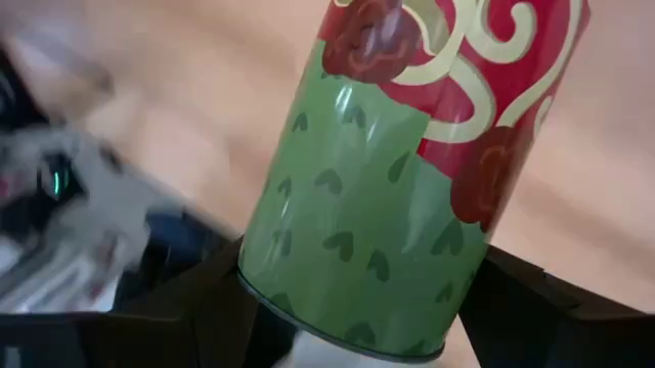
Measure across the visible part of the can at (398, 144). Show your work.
True size ≈ 5.2 cm
Edge pixels: (295, 99), (507, 192)
Size in pixels = sqrt((507 - 295)^2 + (192 - 99)^2) = 232 px
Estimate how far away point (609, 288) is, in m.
0.225
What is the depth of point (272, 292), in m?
0.074
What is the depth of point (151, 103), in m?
0.373
